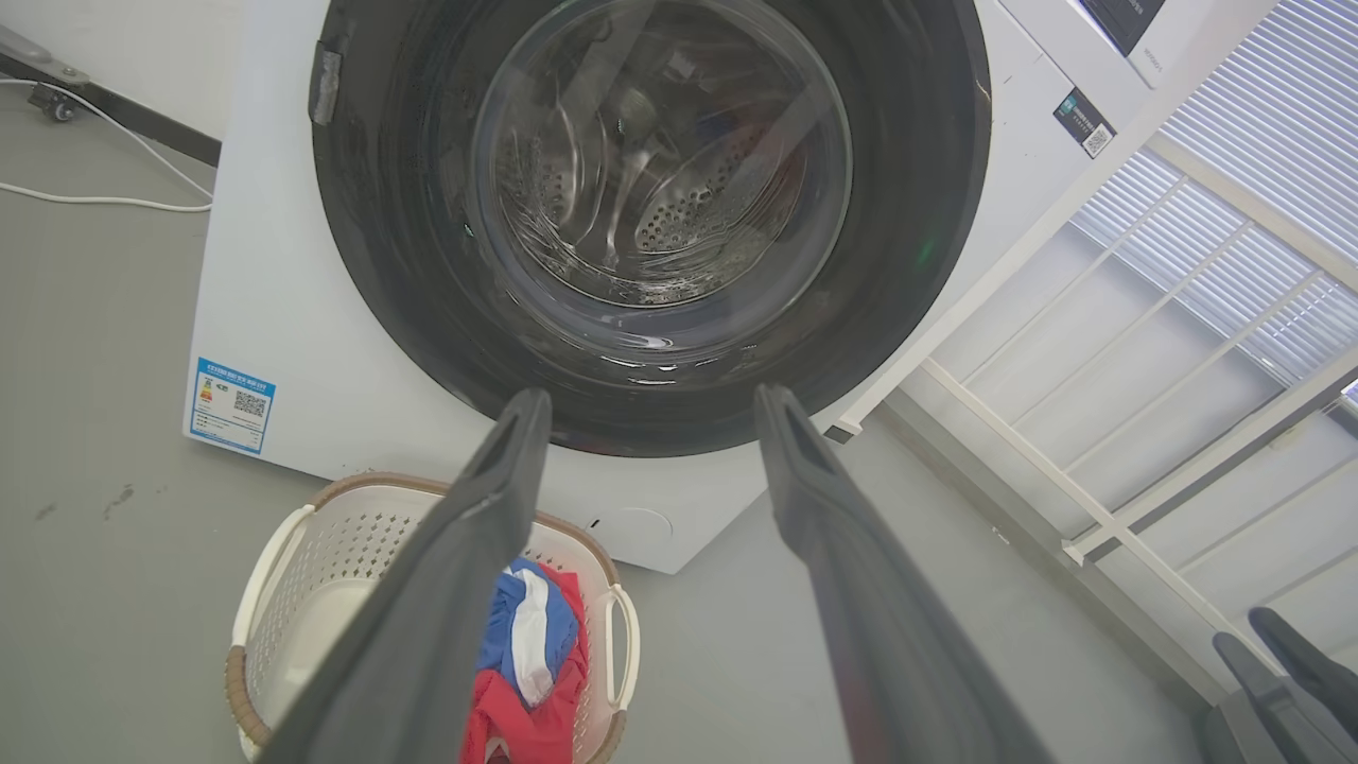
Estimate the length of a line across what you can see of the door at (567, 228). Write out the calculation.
Real size ≈ 48.8 cm
Endpoints: (331, 228), (967, 228)
Size in pixels = 967 - 331 = 636 px
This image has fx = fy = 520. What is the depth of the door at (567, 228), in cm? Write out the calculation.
Depth = focal length · real size / size in pixels = 520 · 48.8 / 636 = 39.9 cm
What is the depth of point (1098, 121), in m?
0.42
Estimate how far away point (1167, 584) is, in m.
1.73
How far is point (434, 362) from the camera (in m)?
0.46
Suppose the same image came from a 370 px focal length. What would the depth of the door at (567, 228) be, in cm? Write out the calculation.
Depth = focal length · real size / size in pixels = 370 · 48.8 / 636 = 28.4 cm
